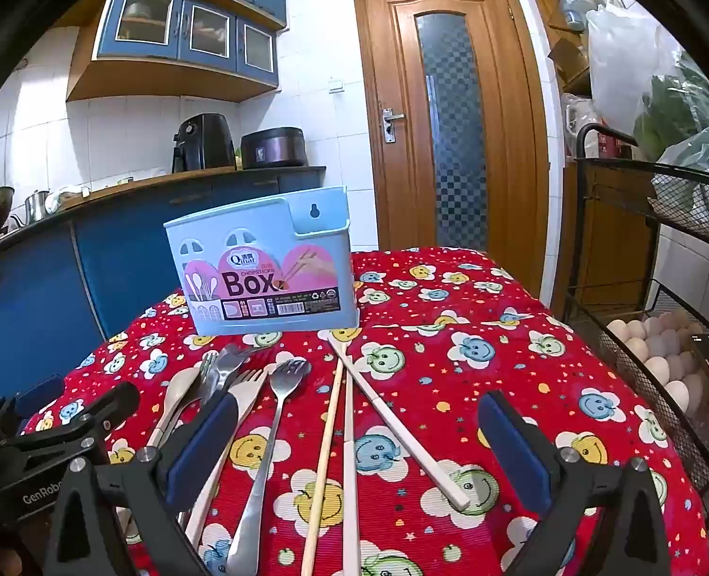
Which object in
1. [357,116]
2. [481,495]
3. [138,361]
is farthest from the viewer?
[357,116]

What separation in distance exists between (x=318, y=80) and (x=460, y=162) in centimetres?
86.7

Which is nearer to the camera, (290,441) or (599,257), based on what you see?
(290,441)

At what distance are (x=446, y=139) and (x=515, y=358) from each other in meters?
1.295

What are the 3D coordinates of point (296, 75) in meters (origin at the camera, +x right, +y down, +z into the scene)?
(-0.320, -1.193, 1.286)

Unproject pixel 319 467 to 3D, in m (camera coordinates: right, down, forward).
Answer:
(-0.019, 0.095, 0.134)

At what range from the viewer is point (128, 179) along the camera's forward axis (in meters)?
0.856

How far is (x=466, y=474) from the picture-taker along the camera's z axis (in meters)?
0.117

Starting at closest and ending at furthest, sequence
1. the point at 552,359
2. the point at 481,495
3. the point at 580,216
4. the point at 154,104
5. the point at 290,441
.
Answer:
the point at 481,495 < the point at 290,441 < the point at 552,359 < the point at 580,216 < the point at 154,104

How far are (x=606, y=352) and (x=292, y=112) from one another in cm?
167.9

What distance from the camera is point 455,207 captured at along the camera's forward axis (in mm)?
1314

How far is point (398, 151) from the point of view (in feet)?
4.226

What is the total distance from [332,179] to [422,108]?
1.962 feet

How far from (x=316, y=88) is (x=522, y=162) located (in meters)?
1.104

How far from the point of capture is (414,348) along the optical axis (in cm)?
22.7

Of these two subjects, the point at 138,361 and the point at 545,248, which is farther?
the point at 545,248

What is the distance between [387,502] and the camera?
0.366ft

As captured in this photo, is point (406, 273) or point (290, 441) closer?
point (290, 441)

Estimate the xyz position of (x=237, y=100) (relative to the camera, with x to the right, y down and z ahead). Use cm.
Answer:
(-70.1, -114.2, 138.7)

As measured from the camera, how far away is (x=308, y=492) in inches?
4.80

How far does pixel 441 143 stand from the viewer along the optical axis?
3.994 ft

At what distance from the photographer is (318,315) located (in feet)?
0.925

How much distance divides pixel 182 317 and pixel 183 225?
16.8 cm
